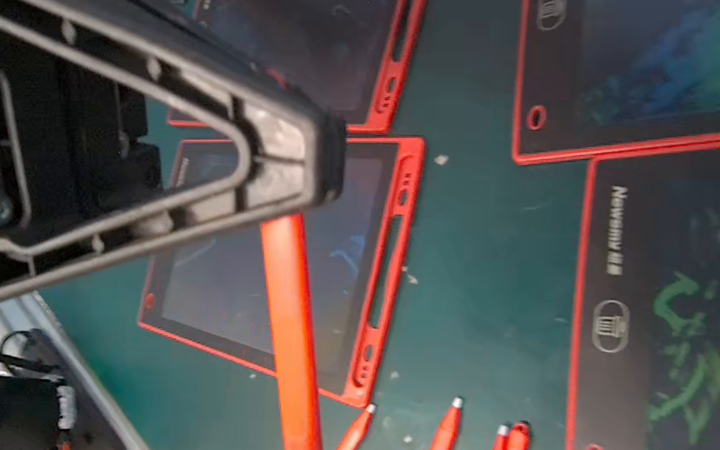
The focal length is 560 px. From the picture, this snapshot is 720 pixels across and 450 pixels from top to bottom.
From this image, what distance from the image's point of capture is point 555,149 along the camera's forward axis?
28.6 centimetres

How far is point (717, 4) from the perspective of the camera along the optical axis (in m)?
0.266

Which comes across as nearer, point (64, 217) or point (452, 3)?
point (64, 217)

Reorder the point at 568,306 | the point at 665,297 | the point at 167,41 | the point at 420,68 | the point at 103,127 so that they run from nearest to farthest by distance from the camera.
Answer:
the point at 167,41, the point at 103,127, the point at 665,297, the point at 568,306, the point at 420,68

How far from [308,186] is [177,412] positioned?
331mm

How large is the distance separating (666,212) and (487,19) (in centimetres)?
13.9

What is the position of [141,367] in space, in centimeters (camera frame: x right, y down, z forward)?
(-17.2, 10.3, 41.6)

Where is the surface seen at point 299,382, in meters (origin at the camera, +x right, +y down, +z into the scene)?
(-0.013, 0.032, 0.119)

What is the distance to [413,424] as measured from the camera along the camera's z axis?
0.285 metres

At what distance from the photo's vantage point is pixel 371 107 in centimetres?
35.4

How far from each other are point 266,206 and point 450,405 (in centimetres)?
20.3

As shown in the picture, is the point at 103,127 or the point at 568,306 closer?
the point at 103,127

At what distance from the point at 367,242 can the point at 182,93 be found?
0.230 meters

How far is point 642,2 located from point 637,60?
2.6cm

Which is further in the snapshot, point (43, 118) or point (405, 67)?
point (405, 67)

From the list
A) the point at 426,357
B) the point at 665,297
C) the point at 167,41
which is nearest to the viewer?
the point at 167,41

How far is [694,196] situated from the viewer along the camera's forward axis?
0.811 ft

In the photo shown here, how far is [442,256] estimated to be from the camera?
30.3cm

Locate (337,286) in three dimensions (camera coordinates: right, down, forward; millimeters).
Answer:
(-15, 34, 331)

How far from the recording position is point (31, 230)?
112 mm

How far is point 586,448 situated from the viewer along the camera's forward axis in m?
0.240

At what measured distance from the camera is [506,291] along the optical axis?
28.0cm
